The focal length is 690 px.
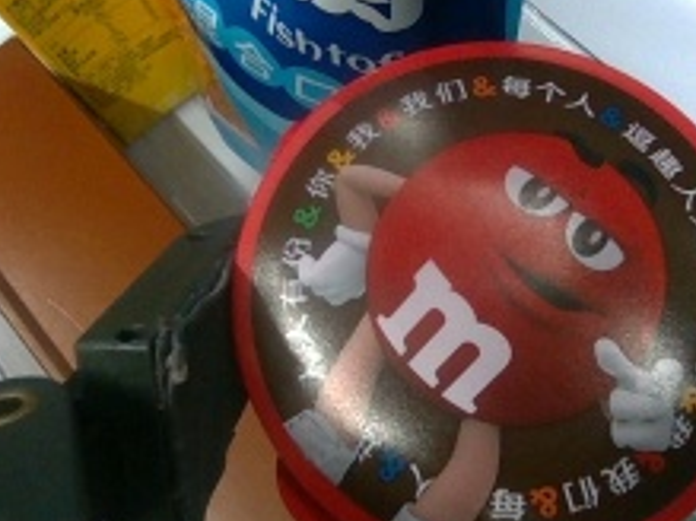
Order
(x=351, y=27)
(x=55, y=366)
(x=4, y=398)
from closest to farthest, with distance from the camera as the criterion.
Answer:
(x=4, y=398) < (x=351, y=27) < (x=55, y=366)

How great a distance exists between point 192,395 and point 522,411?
37 millimetres

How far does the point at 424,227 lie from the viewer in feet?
0.27

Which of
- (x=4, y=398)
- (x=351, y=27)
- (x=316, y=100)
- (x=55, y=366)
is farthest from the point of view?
(x=55, y=366)

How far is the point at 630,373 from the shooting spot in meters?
0.08

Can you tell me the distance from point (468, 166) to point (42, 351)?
5.33 inches

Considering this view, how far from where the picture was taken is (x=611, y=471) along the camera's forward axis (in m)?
0.08

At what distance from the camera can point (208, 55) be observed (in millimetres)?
170

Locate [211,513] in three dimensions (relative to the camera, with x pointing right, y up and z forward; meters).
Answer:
(-0.030, -0.057, 0.162)

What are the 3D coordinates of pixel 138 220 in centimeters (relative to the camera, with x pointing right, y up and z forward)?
(-5.4, 1.1, 18.7)

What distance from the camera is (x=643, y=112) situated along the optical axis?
0.268 ft

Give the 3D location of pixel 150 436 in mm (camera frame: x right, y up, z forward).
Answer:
(-19, -18, 72)

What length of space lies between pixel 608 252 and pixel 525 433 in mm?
23

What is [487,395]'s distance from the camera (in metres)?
0.08

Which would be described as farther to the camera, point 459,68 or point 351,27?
point 351,27

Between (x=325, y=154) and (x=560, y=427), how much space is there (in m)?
0.04

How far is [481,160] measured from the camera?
83mm

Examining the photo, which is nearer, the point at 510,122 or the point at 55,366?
the point at 510,122

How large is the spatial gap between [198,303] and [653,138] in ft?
0.19

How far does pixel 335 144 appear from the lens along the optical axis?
8.5 centimetres

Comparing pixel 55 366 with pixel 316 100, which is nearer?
pixel 316 100

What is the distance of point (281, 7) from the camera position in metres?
0.12

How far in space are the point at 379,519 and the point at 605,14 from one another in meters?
0.24
